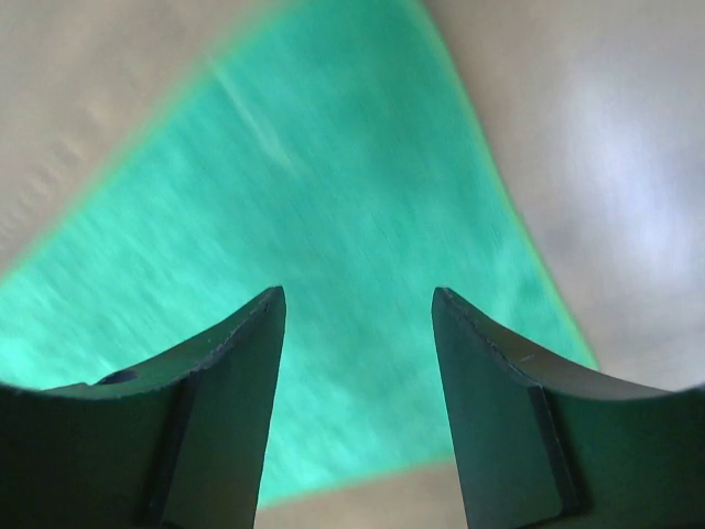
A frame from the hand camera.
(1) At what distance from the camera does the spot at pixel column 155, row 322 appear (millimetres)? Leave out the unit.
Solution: 327
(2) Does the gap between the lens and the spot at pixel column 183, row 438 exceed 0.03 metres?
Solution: Yes
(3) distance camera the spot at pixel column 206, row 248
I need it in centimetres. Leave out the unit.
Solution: 29.3
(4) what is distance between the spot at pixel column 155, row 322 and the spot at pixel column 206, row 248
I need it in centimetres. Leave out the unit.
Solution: 8.4
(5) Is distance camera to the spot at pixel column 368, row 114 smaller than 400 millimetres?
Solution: Yes
